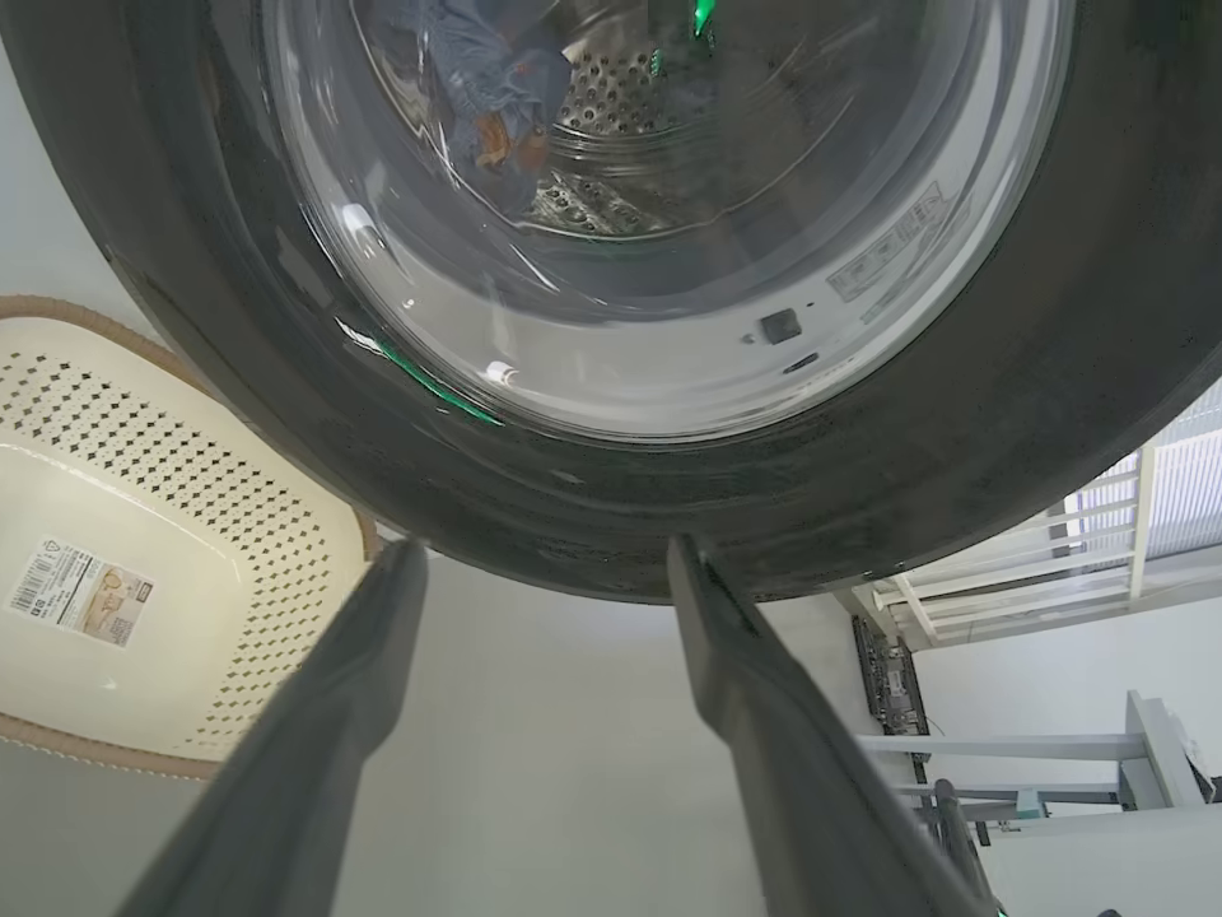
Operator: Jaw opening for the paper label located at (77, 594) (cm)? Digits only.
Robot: 4.8
